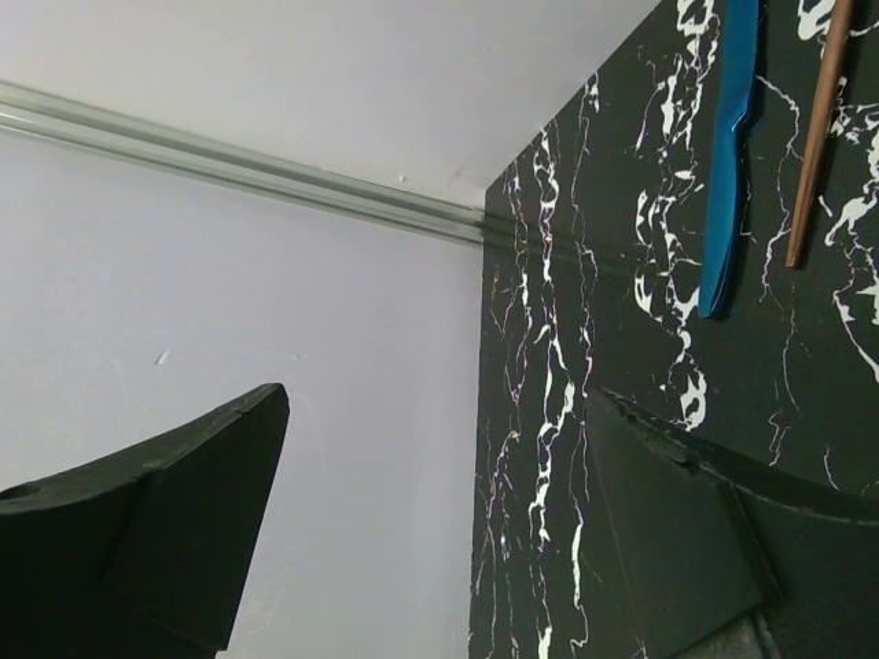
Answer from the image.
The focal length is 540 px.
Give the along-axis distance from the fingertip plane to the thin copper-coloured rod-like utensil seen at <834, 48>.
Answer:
Approximately 154 mm
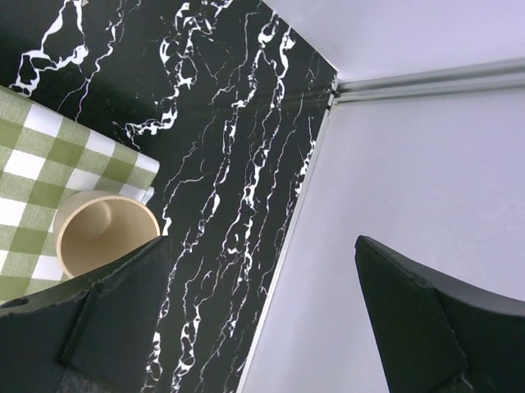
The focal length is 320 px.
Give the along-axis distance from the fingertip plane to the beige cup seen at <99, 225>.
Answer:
Approximately 121 mm
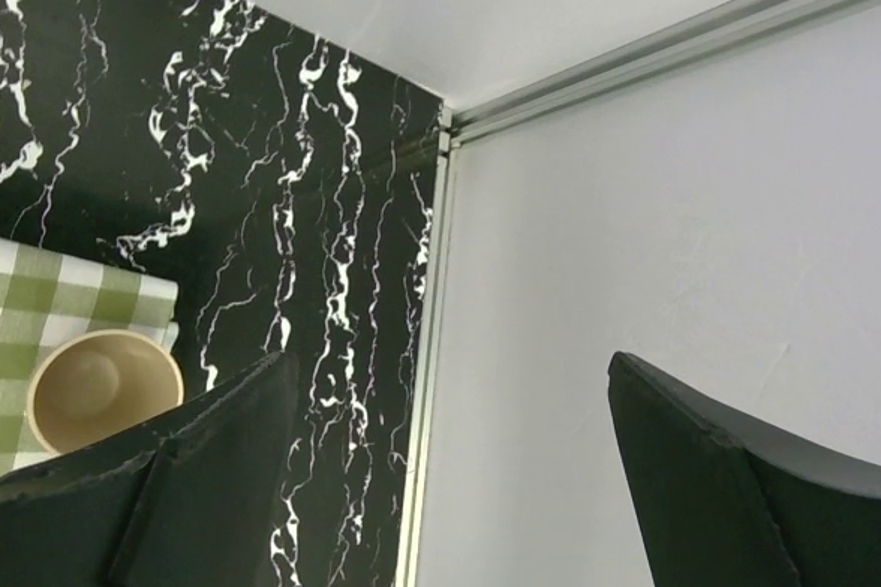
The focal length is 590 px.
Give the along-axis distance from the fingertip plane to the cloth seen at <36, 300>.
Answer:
Approximately 161 mm
